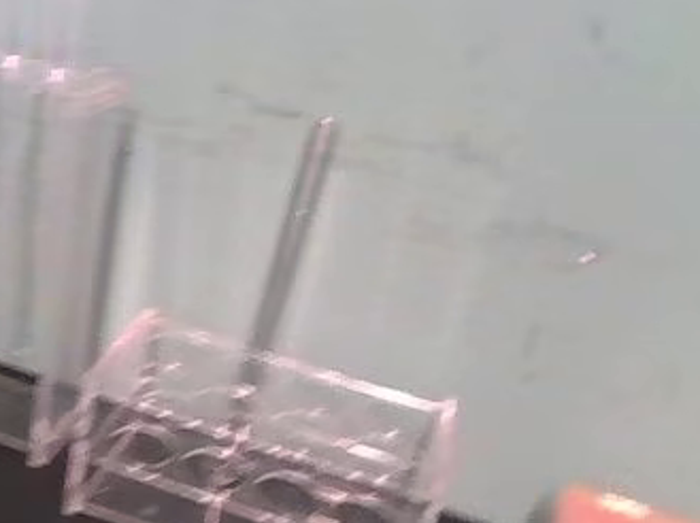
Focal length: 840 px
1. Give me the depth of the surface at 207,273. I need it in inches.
About 16.6 in from the camera.
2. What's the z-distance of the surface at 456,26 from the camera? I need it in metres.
0.363 m from the camera.
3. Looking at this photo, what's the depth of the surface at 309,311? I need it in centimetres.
Roughly 41.8 cm.
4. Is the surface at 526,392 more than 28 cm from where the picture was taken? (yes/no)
Yes.
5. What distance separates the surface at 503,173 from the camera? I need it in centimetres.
Looks like 38.1 cm.
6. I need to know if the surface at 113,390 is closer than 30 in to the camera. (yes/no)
Yes.
